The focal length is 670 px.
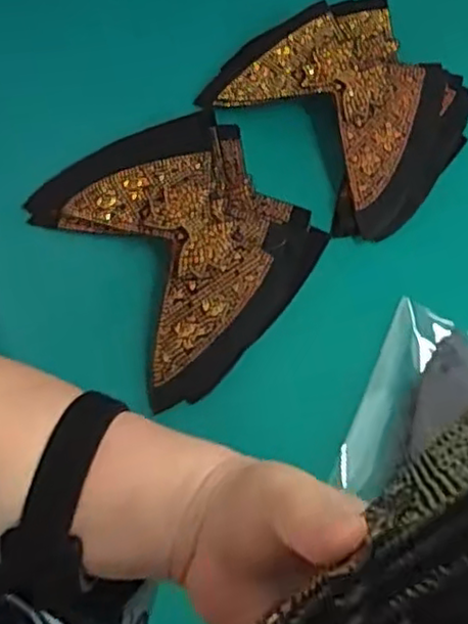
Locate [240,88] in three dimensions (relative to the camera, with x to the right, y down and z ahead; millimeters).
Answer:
(5, -210, 609)

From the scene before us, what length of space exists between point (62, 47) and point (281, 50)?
0.339 meters

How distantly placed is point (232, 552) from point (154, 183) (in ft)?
1.159

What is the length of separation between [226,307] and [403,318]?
0.144 meters

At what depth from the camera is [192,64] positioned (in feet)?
2.779

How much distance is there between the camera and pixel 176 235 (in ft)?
1.847

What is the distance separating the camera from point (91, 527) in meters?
0.314

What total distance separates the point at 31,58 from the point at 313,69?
1.310 ft

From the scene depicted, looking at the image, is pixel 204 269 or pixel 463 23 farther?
pixel 463 23

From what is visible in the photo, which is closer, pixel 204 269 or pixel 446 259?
pixel 204 269

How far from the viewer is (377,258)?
881mm

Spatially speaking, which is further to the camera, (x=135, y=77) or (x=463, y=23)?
(x=135, y=77)

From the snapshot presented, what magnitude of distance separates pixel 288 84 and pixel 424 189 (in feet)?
0.517

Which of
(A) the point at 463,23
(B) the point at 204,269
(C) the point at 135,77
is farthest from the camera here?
(C) the point at 135,77

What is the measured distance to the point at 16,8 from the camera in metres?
0.761

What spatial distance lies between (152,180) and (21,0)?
0.359m

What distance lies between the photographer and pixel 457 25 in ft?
2.530

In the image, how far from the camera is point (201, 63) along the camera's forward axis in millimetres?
843

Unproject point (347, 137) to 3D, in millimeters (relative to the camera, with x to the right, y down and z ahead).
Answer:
(100, -153, 571)

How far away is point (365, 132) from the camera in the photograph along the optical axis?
0.566 m

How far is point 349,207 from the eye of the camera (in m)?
0.581

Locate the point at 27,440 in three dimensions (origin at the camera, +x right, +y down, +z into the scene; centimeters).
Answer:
(-9.1, 5.3, 33.2)

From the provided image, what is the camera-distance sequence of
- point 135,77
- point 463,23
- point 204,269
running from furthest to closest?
point 135,77, point 463,23, point 204,269
